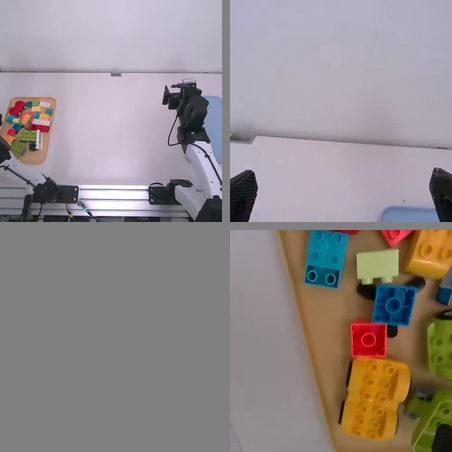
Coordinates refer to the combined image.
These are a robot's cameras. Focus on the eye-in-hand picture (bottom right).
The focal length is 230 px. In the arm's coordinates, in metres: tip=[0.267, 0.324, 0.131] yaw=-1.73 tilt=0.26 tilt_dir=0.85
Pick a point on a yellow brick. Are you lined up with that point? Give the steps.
Yellow brick: at (438, 243)
Where the gripper would land: (355, 348)
Error right in the image ~ 0.061 m
Error up in the image ~ 0.090 m
Image right, in the arm's axes = (cos(yaw), sin(yaw)) = (cos(-1.73), sin(-1.73)) = (-0.159, -0.987)
Image up, in the arm's axes = (-sin(yaw), cos(yaw)) = (0.987, -0.159)
Move = error right * image right + error up * image up = 0.061 * (-0.159, -0.987) + 0.090 * (0.987, -0.159) = (0.079, -0.075) m
New position = tip + move = (0.267, 0.324) + (0.079, -0.075) = (0.346, 0.249) m
Length of the move = sqrt(0.079**2 + (-0.075)**2) = 0.109 m
Lined up (within 0.02 m)? 0.109 >= 0.02, so no
